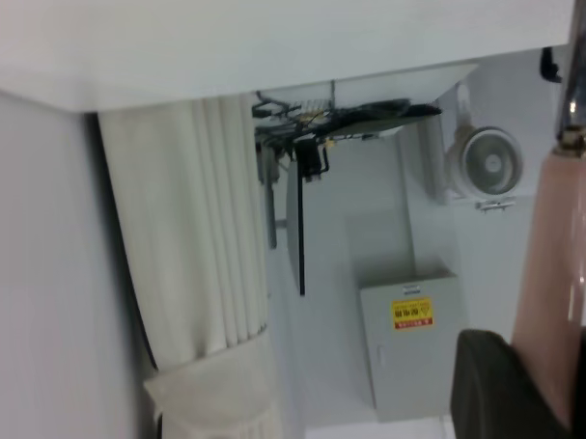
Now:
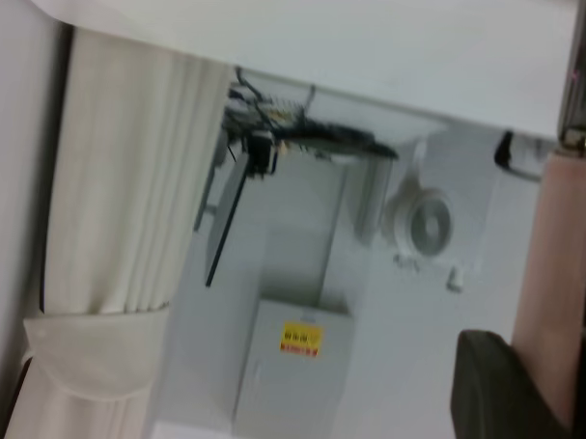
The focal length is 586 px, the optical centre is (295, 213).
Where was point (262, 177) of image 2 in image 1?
[319, 176]
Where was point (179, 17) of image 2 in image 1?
[176, 73]
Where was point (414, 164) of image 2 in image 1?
[462, 109]
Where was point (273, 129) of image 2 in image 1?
[312, 130]
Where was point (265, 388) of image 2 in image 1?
[394, 371]
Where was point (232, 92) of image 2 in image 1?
[259, 112]
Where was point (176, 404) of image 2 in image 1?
[316, 412]
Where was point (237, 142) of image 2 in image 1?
[284, 153]
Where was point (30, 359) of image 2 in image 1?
[160, 415]
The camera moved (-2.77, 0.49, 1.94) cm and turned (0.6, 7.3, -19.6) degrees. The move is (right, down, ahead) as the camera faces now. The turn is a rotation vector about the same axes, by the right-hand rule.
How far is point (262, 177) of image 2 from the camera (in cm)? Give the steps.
In image 1: (319, 176)
Lens distortion: small
Corrected for the turn = (319, 176) rotated by (-0.6, -7.3, 19.6) degrees = (256, 180)
Parallax in x = 256 - 262 = -6 px, too small to triangulate
Estimated depth: about 231.3 cm
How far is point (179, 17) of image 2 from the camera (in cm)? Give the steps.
In image 1: (176, 73)
Lens distortion: small
Corrected for the turn = (176, 73) rotated by (-0.6, -7.3, 19.6) degrees = (153, 30)
Parallax in x = 153 - 179 = -26 px
Pixels from centre = 153 - 295 = -142 px
Depth = (focal length * move right - pixels from centre * move ahead) / parallax = (586 * (-2.77) - (-142) * 1.94) / (-26) = (-1623.22 - (-275.48)) / (-26) = -1347.74 / (-26) = 51.8 cm
